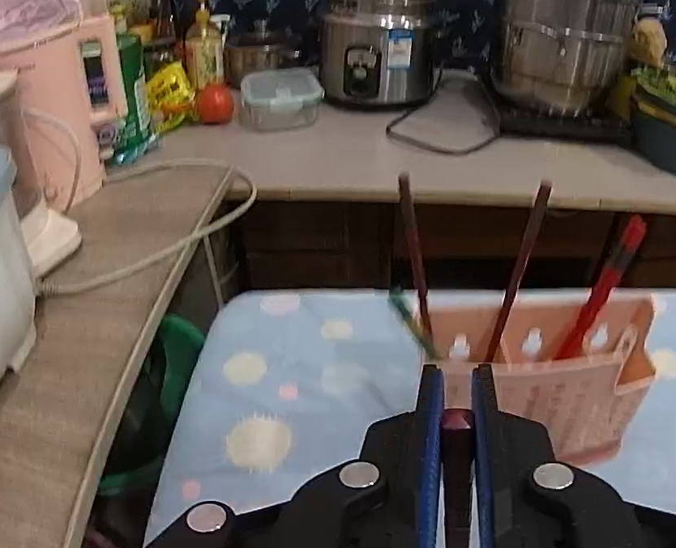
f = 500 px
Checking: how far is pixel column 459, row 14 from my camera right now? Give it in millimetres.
~1075 mm
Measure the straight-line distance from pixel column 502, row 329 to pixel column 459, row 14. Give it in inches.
~39.6 in
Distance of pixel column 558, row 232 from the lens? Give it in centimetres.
~85.4 cm
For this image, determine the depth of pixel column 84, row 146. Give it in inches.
~25.3 in
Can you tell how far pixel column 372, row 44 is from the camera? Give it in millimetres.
~860 mm
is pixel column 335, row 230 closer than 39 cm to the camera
no
